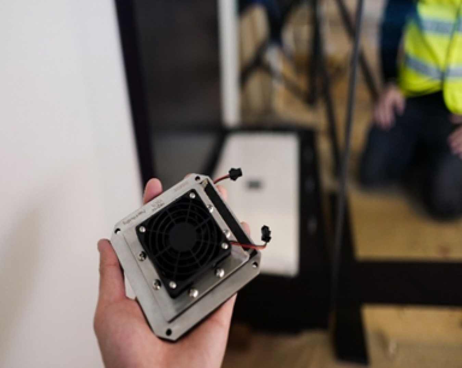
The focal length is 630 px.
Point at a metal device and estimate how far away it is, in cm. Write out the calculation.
Position in the image: (184, 255)
Endpoints: (167, 339), (199, 175)
Size in pixels = √((199 − 167)² + (339 − 175)²) = 167 px
True size ≈ 12.3 cm
Depth = focal length × true size ÷ size in pixels = 630 × 12.3 ÷ 167 = 46.4 cm
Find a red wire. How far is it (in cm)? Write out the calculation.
Position in the image: (251, 246)
Endpoints: (232, 244), (265, 247)
Size in pixels = √((265 − 232)² + (247 − 244)²) = 33 px
True size ≈ 2.5 cm
Depth = focal length × true size ÷ size in pixels = 630 × 2.5 ÷ 33 = 47.7 cm
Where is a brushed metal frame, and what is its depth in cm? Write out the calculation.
Position in the image: (146, 275)
Endpoints: (159, 196), (196, 324)
Size in pixels = √((196 − 159)² + (324 − 196)²) = 133 px
True size ≈ 9.8 cm
Depth = focal length × true size ÷ size in pixels = 630 × 9.8 ÷ 133 = 46.4 cm
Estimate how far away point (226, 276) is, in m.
0.463
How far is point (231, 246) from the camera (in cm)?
46.5
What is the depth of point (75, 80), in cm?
53.6
